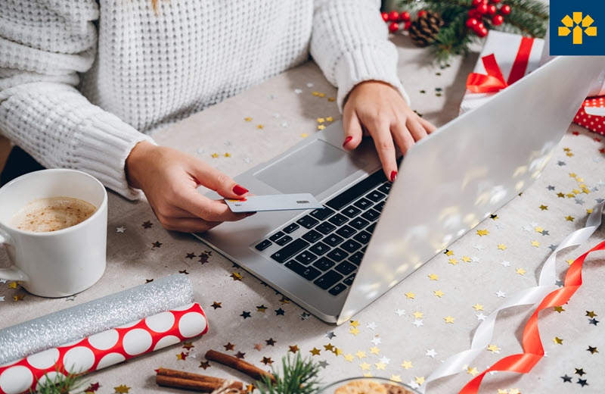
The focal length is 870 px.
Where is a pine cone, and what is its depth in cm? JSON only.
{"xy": [425, 29], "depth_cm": 116.0}
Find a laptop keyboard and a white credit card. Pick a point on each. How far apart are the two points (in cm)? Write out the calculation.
Laptop keyboard: at (332, 236), depth ≈ 83.5 cm
White credit card: at (274, 203), depth ≈ 80.8 cm
Difference in the image plane ≈ 6.3 cm
Depth difference = 83.5 − 80.8 = 2.7 cm
Straight-line distance = √(difference in the image plane² + depth difference²) = √(6.3² + 2.7²) = 6.9 cm
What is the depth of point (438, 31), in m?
1.15
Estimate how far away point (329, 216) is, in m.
0.86
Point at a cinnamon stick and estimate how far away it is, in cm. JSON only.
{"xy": [238, 365], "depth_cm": 73.8}
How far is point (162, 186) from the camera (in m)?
0.85
